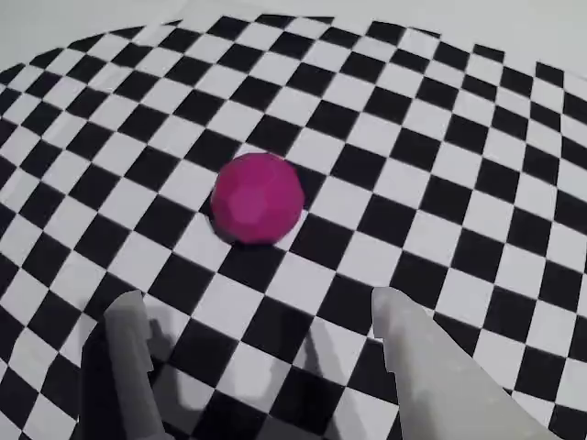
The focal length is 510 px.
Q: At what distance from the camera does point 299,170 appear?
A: 21.3 cm.
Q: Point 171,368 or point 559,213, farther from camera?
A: Point 559,213.
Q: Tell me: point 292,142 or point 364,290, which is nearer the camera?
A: Point 364,290.
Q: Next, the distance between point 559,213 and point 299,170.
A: 12.0 cm.
